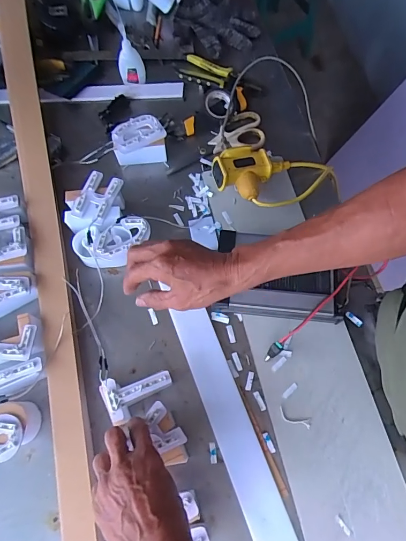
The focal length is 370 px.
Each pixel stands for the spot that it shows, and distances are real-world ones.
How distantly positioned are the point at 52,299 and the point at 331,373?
1.312ft

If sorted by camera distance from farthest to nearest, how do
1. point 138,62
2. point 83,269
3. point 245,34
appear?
1. point 245,34
2. point 138,62
3. point 83,269

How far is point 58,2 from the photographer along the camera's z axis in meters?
0.693

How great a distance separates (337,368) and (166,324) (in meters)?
0.246

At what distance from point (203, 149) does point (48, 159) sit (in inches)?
10.10

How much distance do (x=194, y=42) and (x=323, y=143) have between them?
117.2 centimetres

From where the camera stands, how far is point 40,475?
0.472 meters

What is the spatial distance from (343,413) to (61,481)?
361mm

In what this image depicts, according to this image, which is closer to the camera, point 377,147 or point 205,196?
point 205,196

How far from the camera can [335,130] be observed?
1.730 metres

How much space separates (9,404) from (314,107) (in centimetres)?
180.4

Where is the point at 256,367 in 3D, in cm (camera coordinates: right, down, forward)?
(7.4, 13.4, 50.7)

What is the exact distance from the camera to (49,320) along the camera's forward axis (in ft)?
1.670

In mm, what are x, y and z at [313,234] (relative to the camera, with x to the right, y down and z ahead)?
(114, -37, 380)

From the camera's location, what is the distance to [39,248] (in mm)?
546

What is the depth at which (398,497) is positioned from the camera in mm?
448

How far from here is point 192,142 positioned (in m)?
0.643

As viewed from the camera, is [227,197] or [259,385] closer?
[259,385]

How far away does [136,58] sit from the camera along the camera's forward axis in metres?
0.642

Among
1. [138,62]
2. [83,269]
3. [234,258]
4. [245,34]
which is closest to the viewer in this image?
[234,258]

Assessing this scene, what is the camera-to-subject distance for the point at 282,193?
2.019 feet

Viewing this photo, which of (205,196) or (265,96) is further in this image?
(265,96)

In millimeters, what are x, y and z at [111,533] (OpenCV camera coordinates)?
(-84, 239, 333)
